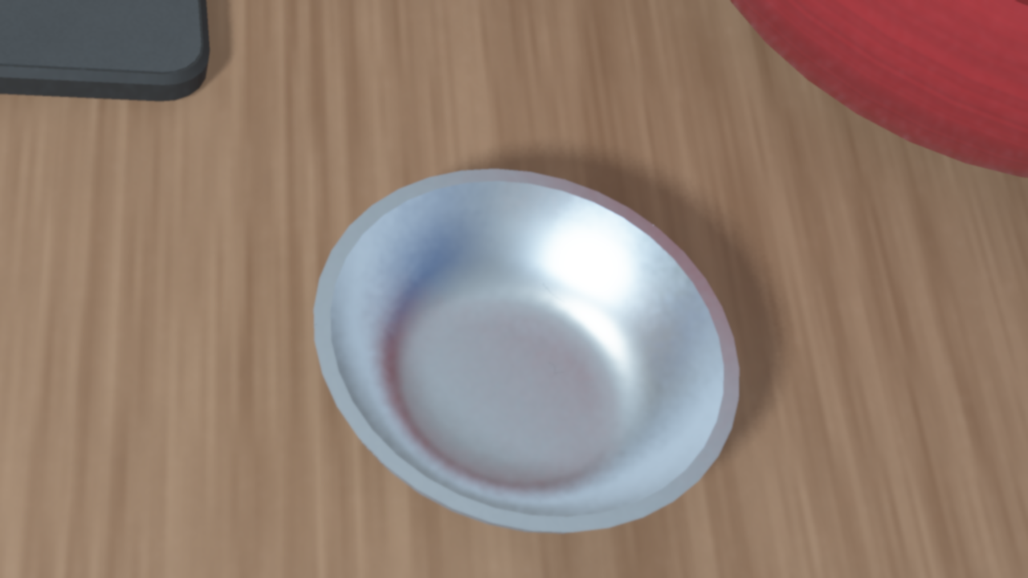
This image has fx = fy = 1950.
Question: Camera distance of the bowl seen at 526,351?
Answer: Maybe 37.2 centimetres.

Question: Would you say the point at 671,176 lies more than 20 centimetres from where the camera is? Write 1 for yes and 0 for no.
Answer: 1

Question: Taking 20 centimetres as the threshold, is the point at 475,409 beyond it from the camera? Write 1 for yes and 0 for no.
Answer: 1

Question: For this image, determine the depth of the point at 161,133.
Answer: About 38.7 centimetres from the camera.

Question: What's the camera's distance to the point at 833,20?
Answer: Depth: 36.8 centimetres.

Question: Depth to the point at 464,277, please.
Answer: Roughly 37.6 centimetres from the viewpoint.

